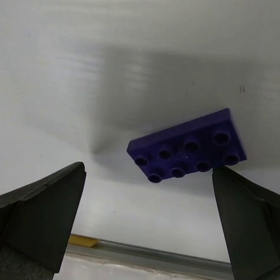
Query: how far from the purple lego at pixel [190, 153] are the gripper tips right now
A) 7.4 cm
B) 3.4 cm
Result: B
